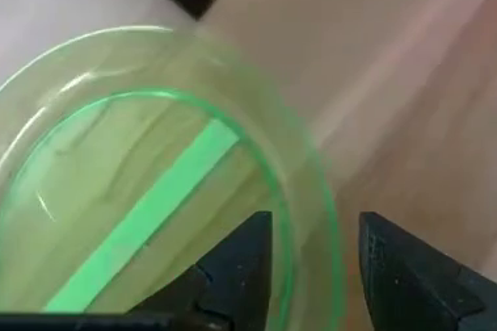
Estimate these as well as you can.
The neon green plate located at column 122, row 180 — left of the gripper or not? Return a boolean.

True

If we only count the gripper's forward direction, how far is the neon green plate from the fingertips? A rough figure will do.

55 mm.

